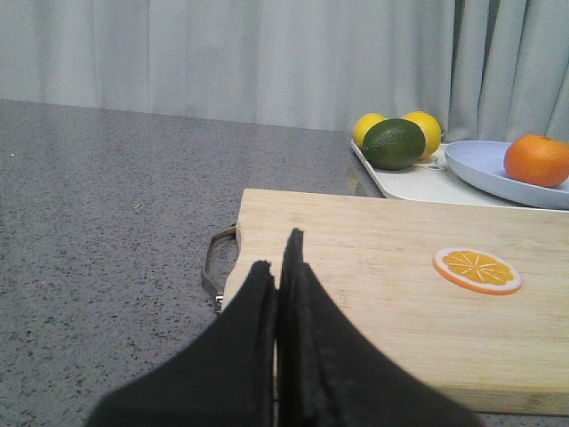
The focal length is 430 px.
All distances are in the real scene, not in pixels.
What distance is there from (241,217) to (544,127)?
0.680 m

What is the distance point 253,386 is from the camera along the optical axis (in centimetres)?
6.2

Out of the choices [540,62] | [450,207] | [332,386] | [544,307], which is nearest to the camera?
[332,386]

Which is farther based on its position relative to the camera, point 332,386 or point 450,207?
point 450,207

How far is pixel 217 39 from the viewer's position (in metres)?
0.713

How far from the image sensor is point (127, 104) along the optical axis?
0.748 m

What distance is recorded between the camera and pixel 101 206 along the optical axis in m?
0.392

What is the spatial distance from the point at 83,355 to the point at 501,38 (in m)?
0.770

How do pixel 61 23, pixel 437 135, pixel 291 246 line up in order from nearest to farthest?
1. pixel 291 246
2. pixel 437 135
3. pixel 61 23

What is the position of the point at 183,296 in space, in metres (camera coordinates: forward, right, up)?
(0.275, -0.064, -0.065)

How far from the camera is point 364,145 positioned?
563mm

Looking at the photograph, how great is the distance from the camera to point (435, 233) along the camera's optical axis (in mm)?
364

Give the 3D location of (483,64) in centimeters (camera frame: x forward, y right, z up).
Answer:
(75.2, 33.9, 22.1)

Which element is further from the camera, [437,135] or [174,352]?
[437,135]

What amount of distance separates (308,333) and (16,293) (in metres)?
0.249

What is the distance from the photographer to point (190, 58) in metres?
0.723

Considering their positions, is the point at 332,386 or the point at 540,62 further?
the point at 540,62

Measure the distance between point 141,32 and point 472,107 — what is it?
1.880 ft

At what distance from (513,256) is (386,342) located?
16.6 cm

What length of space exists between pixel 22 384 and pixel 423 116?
0.556m

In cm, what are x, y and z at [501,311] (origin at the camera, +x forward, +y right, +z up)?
(26.7, 13.2, -7.2)

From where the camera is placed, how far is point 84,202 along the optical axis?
0.397 meters

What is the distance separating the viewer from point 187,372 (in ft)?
0.216
